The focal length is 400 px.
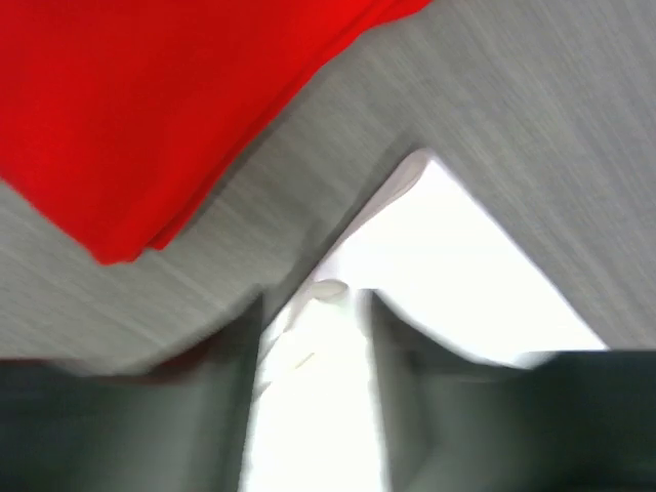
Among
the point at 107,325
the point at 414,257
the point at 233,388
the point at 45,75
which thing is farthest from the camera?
the point at 414,257

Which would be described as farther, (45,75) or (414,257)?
(414,257)

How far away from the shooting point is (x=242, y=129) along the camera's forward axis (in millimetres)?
126

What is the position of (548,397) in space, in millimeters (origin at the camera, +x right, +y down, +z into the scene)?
(21, 14, 38)

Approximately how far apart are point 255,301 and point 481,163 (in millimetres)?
130

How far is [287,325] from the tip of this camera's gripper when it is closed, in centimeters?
4.9

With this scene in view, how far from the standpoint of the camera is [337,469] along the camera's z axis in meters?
0.222

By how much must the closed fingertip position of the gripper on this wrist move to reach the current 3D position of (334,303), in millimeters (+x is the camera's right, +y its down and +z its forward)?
(6, 8, 39)

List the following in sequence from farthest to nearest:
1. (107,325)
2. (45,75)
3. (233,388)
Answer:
(107,325), (45,75), (233,388)

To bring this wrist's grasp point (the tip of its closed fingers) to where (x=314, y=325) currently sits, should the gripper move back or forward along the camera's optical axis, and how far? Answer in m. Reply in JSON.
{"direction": "forward", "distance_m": 0.040}

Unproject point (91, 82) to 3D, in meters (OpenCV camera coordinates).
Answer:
(-0.069, -0.048, 0.116)

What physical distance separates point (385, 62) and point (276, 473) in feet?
0.688

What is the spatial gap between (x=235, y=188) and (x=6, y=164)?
0.248ft

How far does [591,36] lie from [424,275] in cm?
13.9

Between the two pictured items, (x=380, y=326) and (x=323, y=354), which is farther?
(x=323, y=354)

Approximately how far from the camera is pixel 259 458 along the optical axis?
0.208 m

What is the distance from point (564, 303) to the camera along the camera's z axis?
0.759ft

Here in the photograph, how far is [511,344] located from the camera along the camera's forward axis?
9.05 inches

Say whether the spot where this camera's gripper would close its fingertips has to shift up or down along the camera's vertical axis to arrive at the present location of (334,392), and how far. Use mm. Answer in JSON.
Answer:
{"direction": "down", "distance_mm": 56}

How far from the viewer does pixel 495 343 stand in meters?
0.227

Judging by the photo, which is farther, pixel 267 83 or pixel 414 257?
pixel 414 257

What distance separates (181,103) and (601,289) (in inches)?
9.66

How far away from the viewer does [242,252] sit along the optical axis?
0.177 metres

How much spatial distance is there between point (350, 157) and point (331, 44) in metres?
0.053

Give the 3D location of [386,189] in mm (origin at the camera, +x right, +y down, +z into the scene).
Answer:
(27, -27, 185)

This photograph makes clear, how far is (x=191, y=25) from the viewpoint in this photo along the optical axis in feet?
0.387

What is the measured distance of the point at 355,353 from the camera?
204mm
